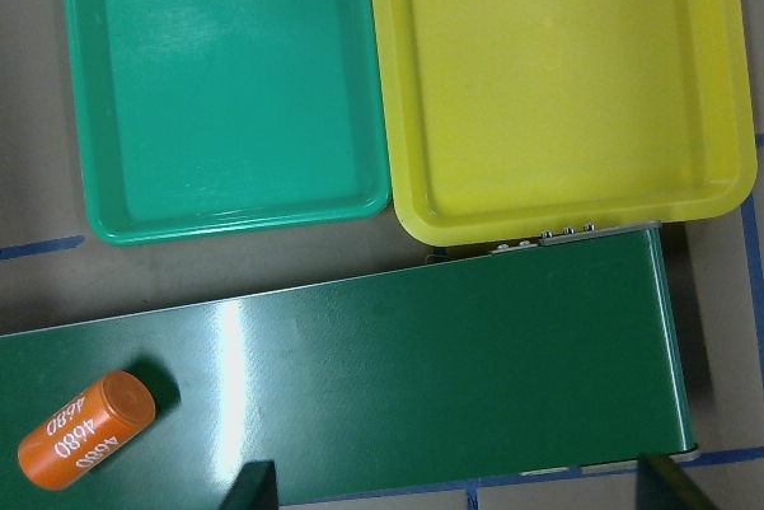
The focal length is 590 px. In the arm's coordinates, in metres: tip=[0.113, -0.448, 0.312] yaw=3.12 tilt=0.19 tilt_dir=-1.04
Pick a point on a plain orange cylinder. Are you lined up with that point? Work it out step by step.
Plain orange cylinder: at (115, 410)
Where the gripper would land: (465, 359)
Offset right in the picture ≈ -0.239 m
Offset up in the picture ≈ -0.028 m
Picture right, in the arm's axes = (cos(yaw), sin(yaw)) = (cos(3.12), sin(3.12)) = (-1.000, 0.022)
Picture up, in the arm's axes = (-sin(yaw), cos(yaw)) = (-0.022, -1.000)
Move = offset right · picture right + offset up · picture up = -0.239 · (-1.000, 0.022) + (-0.028) · (-0.022, -1.000) = (0.240, 0.023) m
Target = tip + move = (0.113, -0.448) + (0.240, 0.023) = (0.353, -0.425) m
Length of the move = √(0.240² + 0.023²) = 0.241 m
Lined up (within 0.02 m)? 0.241 ≥ 0.02, so no
